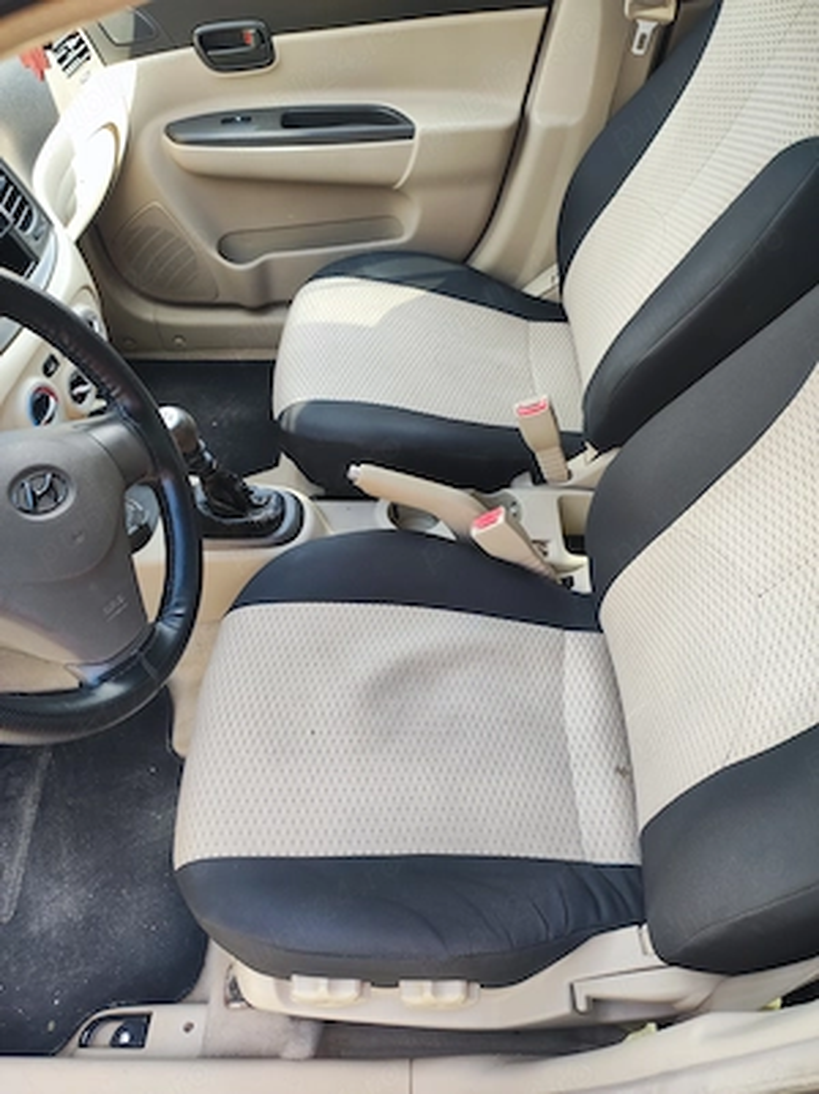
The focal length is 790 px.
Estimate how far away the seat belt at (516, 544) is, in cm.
102.9
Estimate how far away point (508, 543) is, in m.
1.016
